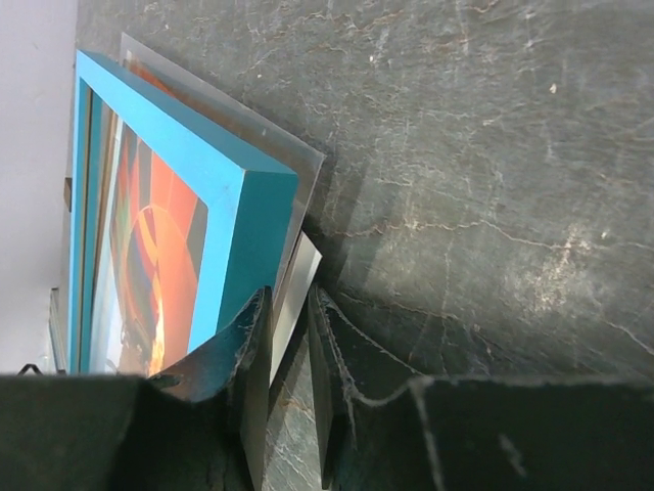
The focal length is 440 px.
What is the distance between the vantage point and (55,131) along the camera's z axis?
68.9 centimetres

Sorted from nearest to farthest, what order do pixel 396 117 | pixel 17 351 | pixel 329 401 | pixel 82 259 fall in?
pixel 329 401, pixel 396 117, pixel 82 259, pixel 17 351

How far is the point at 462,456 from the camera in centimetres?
3.2

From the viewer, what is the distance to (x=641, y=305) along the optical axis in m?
0.082

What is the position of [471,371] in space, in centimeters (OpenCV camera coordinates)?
(3.4, 3.0, 10.8)

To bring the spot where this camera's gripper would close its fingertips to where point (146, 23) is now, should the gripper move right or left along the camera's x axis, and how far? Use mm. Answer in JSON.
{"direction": "left", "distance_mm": 123}

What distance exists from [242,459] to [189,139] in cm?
12.0

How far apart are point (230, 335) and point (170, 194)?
7.24 inches

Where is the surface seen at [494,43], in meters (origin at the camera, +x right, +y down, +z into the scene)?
(0.038, -0.046, 0.104)

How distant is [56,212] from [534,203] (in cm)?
83.7

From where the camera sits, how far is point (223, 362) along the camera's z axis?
8.3 cm

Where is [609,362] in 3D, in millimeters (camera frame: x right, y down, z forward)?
(53, 22, 86)

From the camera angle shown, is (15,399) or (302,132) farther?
(302,132)

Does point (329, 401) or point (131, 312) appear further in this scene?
point (131, 312)

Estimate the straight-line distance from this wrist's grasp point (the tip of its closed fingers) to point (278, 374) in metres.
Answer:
0.042

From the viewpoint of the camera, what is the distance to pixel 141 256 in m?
0.312

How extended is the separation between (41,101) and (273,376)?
2.323 ft

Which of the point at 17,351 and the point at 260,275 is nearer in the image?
the point at 260,275

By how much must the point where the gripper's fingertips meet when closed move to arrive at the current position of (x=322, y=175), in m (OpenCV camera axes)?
(0.011, -0.041, 0.004)

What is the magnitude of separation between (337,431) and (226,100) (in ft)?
0.595

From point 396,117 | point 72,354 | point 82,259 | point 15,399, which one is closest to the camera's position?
point 15,399

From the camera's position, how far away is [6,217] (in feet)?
2.325

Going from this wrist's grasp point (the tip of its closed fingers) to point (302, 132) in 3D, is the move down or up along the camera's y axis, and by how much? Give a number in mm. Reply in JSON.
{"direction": "up", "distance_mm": 59}

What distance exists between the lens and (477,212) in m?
0.107

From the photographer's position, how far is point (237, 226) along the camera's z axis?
0.434 feet

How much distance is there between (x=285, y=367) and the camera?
170 mm

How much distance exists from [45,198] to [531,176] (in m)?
0.829
